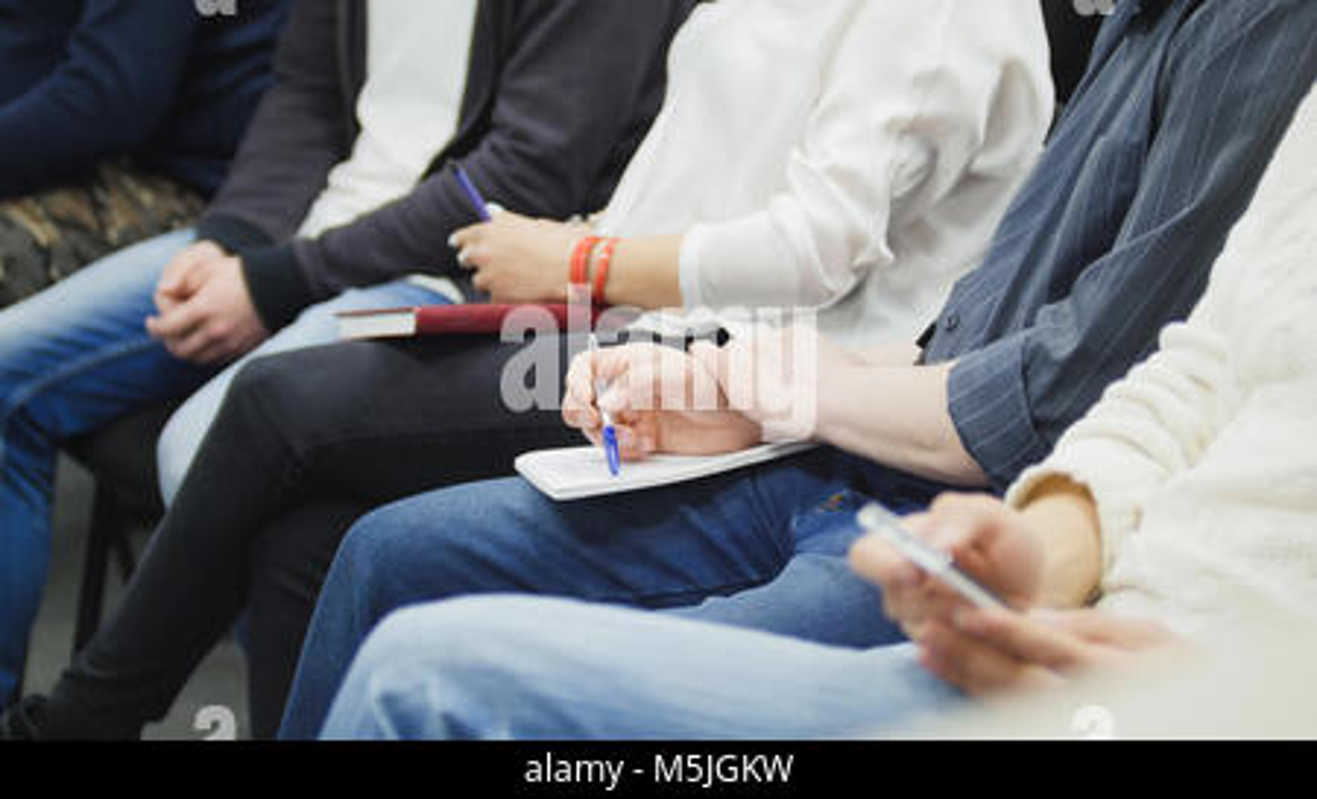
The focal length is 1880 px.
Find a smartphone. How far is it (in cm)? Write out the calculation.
Location: (926, 557)
Endpoints: (861, 510), (1005, 607)
Span in pixels = √((1005 - 861)² + (607 - 510)²) = 174 px
Physical span ≈ 8.6 cm
Distance = focal length · physical span / span in pixels = 1880 · 8.6 / 174 = 92.9 cm
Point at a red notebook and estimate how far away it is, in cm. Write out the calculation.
Location: (446, 320)
Endpoints: (340, 326), (601, 311)
Span in pixels = √((601 - 340)² + (326 - 311)²) = 261 px
Physical span ≈ 19.8 cm
Distance = focal length · physical span / span in pixels = 1880 · 19.8 / 261 = 142.6 cm
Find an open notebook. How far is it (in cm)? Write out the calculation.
Location: (633, 475)
Endpoints: (522, 475), (812, 446)
Span in pixels = √((812 - 522)² + (475 - 446)²) = 291 px
Physical span ≈ 20.0 cm
Distance = focal length · physical span / span in pixels = 1880 · 20.0 / 291 = 129.2 cm
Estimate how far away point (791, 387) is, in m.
1.30
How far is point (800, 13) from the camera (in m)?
1.47
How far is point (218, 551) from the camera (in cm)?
144.7
